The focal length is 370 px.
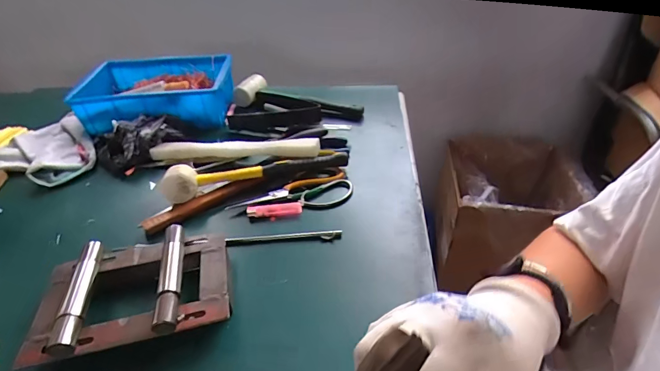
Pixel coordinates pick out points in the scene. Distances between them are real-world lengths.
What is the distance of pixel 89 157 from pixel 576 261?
74.2 cm

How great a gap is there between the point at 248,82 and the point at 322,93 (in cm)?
19.8

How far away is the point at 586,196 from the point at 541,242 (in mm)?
850

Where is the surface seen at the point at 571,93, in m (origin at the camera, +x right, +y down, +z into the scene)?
(0.735, -0.281, 1.133)

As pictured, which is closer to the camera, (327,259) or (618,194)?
(618,194)

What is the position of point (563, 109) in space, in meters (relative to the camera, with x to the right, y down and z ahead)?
(0.723, -0.235, 1.156)

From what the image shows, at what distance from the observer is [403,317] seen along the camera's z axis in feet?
0.692

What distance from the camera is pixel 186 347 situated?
384mm

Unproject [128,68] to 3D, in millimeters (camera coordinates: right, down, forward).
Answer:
(-469, -272, 860)

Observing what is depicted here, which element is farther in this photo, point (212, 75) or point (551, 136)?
point (551, 136)

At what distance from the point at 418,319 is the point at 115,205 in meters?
0.535

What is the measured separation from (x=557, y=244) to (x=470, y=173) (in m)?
0.909

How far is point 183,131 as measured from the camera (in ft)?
2.399

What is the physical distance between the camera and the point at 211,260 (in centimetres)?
44.0

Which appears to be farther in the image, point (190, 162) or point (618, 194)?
point (190, 162)

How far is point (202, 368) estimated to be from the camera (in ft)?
1.220

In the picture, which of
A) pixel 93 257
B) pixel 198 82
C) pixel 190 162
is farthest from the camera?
pixel 198 82

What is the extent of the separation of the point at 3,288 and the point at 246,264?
0.296 meters

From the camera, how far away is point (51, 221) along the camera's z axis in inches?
21.85

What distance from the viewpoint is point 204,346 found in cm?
38.5

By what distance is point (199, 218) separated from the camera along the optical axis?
53.9 cm

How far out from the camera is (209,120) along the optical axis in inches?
29.41

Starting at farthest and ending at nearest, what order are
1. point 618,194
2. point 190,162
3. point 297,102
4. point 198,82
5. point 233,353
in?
point 198,82, point 297,102, point 190,162, point 233,353, point 618,194
